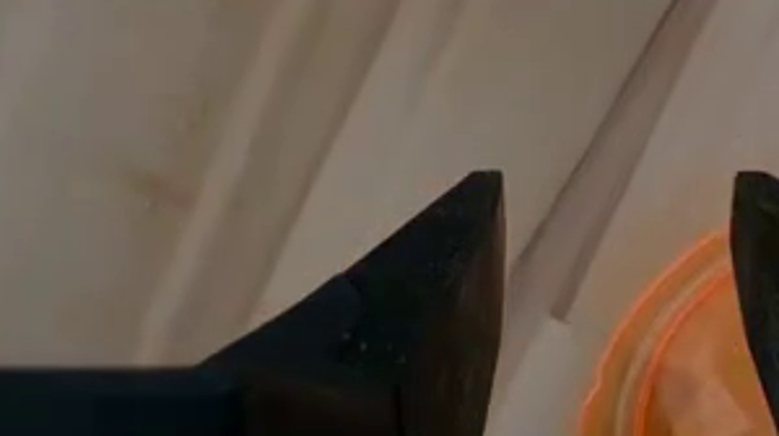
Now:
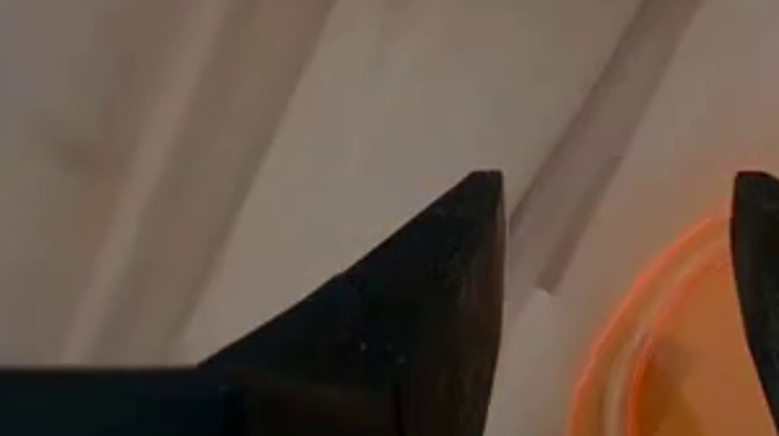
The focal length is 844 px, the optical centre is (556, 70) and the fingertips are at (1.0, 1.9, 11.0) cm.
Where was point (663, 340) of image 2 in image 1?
[666, 364]
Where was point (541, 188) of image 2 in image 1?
[552, 223]
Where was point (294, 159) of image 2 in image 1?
[338, 190]
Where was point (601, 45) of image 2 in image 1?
[602, 95]
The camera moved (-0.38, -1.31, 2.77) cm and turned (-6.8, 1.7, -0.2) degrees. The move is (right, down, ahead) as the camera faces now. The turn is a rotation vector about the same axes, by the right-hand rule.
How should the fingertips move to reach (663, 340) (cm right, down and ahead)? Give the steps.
Same point in image 1: (666, 364)
Lens distortion: small
Corrected for the turn = (666, 364) rotated by (6.8, -1.7, 0.2) degrees = (637, 255)
Disparity in y = 255 - 340 = -85 px
Pixels from centre = 255 - 70 = 185 px
Depth = (focal length · move down - pixels from centre · move ahead) / disparity = (844 · (-1.31) - 185 · 2.77) / (-85) = (-1105.64 - 512.45) / (-85) = -1618.09 / (-85) = 19.0 cm
Right of the camera = (x - centre x) · depth / focal length = (663 - 556) · 19.0 / 844 = 2.4 cm
Down from the camera = (y - centre y) · depth / focal length = (340 - 70) · 19.0 / 844 = 6.1 cm
From the fingertips = (right, down, depth) - fingertips = (2.4, 6.1, 19.0) - (1.0, 1.9, 11.0) = (1.4, 4.2, 8.0) cm
Between the fingers? no
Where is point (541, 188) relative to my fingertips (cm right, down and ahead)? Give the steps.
Same point in image 1: (552, 223)
Lens distortion: small
Corrected for the turn = (552, 223) rotated by (6.8, -1.7, 0.2) degrees = (527, 121)
Disparity in y = 121 - 188 = -67 px
Pixels from centre = 121 - 70 = 51 px
Depth = (focal length · move down - pixels from centre · move ahead) / disparity = (844 · (-1.31) - 51 · 2.77) / (-67) = (-1105.64 - 141.27) / (-67) = -1246.91 / (-67) = 18.6 cm
Right of the camera = (x - centre x) · depth / focal length = (541 - 556) · 18.6 / 844 = -0.3 cm
Down from the camera = (y - centre y) · depth / focal length = (188 - 70) · 18.6 / 844 = 2.6 cm
From the fingertips = (right, down, depth) - fingertips = (-0.3, 2.6, 18.6) - (1.0, 1.9, 11.0) = (-1.3, 0.7, 7.6) cm
Between the fingers? no
